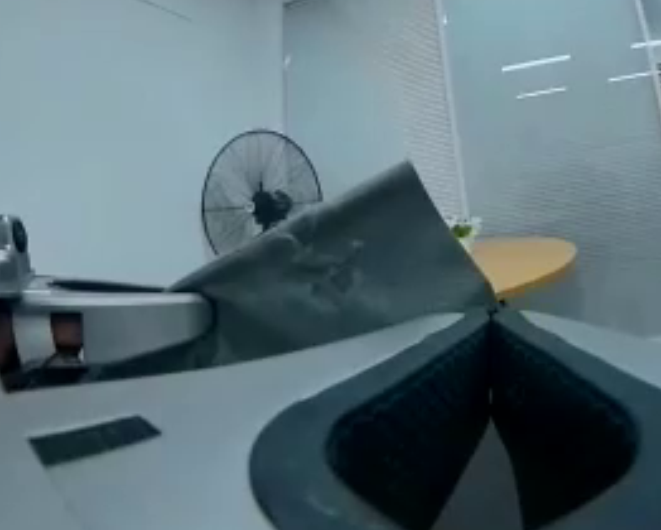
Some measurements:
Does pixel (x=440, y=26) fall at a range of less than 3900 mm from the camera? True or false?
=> true
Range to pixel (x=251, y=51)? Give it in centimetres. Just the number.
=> 240.7
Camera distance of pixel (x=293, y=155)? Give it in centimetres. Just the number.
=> 217.2
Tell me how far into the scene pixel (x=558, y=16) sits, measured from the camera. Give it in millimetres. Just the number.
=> 1374
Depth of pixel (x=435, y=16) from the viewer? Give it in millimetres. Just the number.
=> 1737
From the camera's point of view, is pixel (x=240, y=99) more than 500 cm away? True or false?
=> false
